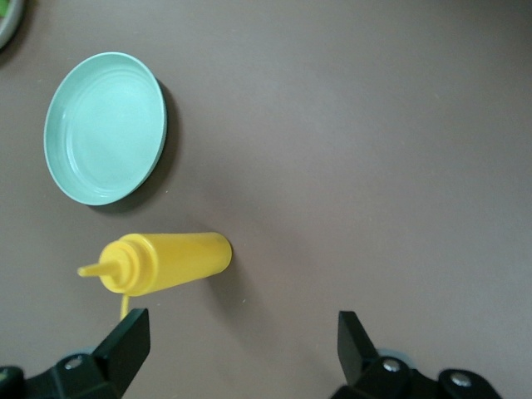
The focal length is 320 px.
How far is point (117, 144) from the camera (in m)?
0.425
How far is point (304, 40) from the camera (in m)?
0.356
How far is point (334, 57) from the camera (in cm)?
34.4
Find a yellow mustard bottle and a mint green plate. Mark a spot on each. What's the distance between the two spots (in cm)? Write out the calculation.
Yellow mustard bottle: at (166, 262), depth ≈ 25.1 cm
Mint green plate: at (104, 130), depth ≈ 43.4 cm
Difference in the image plane ≈ 20.3 cm
Depth difference = 43.4 - 25.1 = 18.3 cm
Straight-line distance = sqrt(difference in the image plane^2 + depth difference^2) = sqrt(20.3^2 + 18.3^2) = 27.3 cm
